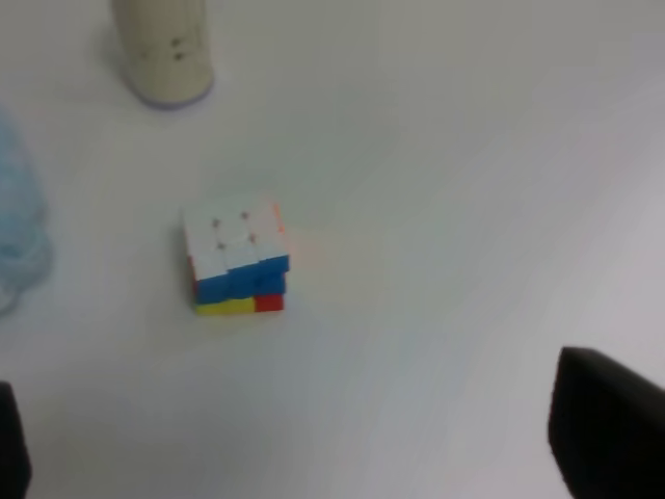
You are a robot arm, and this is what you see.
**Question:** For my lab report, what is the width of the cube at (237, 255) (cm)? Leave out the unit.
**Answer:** 6.1

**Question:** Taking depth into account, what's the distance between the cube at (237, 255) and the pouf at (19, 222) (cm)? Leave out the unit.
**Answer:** 15.5

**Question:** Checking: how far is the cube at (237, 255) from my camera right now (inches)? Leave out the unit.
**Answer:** 16.0

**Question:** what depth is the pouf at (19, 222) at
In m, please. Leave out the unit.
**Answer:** 0.435

